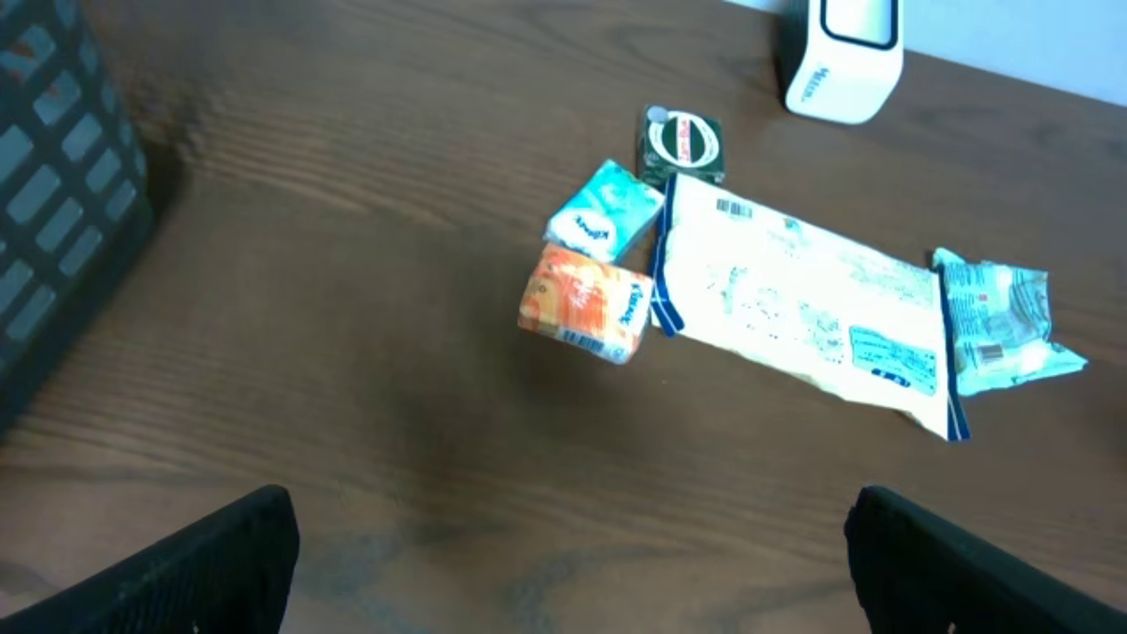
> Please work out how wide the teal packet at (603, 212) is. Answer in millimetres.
~50 millimetres.
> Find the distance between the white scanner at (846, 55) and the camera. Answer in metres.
~0.462 metres.
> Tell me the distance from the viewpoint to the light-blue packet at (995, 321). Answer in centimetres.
~39.1 centimetres.
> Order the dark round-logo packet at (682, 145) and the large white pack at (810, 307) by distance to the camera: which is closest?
The large white pack.
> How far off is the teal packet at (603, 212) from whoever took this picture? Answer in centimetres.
~37.5 centimetres.
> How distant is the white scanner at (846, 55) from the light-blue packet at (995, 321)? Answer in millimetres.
~238 millimetres.
